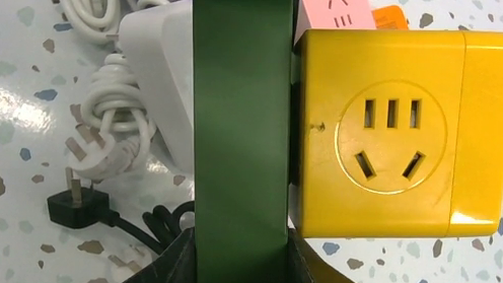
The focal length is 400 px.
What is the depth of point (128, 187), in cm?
32.6
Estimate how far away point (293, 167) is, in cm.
12.2
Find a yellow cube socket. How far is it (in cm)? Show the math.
Location: (407, 109)
Opposite edges: (403, 236), (406, 32)
Size in pixels = sqrt((406 - 403)**2 + (236 - 32)**2) = 204 px
Actual size ~ 5.7 cm
Distance = focal length * actual size / size in pixels = 400 * 5.7 / 204 = 11.2 cm
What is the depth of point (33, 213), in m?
0.301
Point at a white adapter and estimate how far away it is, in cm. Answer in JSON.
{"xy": [154, 37], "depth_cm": 23.2}
